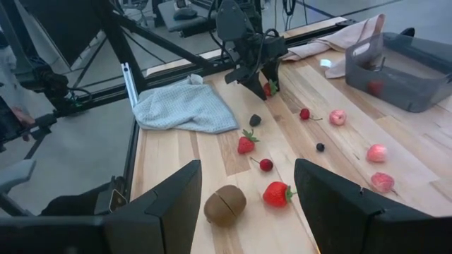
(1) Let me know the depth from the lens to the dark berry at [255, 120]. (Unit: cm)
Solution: about 49.8 cm
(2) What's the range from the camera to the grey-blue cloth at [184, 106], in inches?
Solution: about 23.9 in
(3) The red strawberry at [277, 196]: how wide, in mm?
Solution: about 35 mm
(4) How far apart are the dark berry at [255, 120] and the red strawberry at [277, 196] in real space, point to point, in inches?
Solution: about 7.8 in
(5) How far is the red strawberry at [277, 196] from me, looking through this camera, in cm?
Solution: about 33.8 cm
